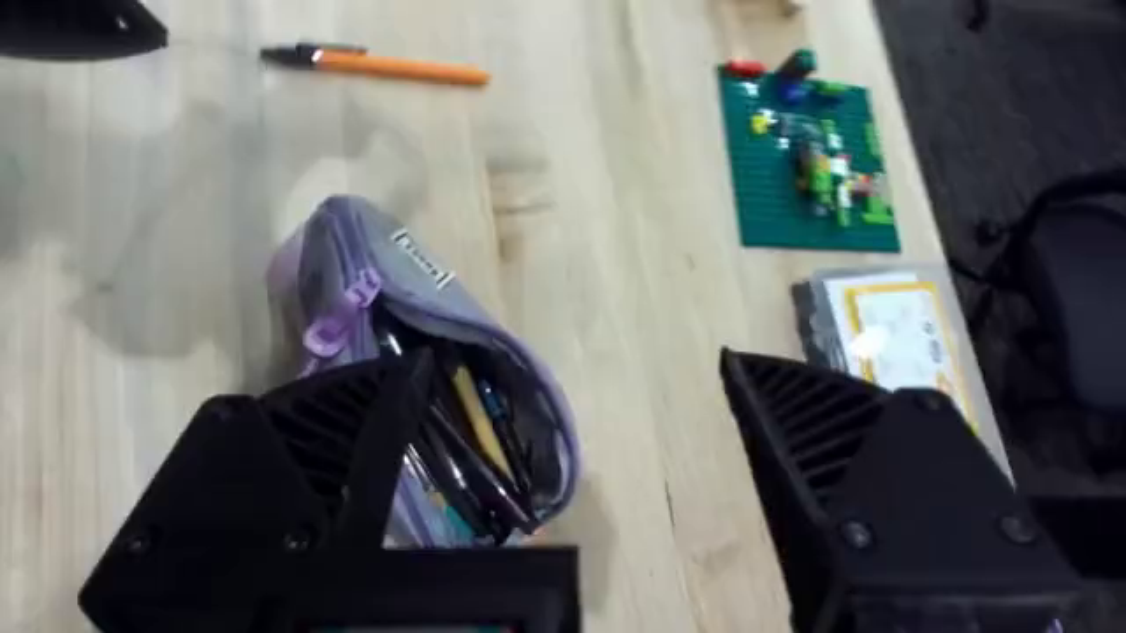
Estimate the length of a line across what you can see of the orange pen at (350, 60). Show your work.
True size ≈ 14.6 cm
Opposite edges: (261, 51), (488, 75)
Size in pixels = sqrt((488 - 261)^2 + (75 - 51)^2) = 228 px
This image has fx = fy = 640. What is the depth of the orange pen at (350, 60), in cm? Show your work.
Distance from the camera = focal length * true size / size in pixels = 640 * 14.6 / 228 = 41.0 cm
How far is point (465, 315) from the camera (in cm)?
32.9
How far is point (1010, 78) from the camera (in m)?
2.095
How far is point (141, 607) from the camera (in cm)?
9.8
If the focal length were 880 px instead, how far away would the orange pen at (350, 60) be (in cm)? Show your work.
Distance from the camera = focal length * true size / size in pixels = 880 * 14.6 / 228 = 56.4 cm
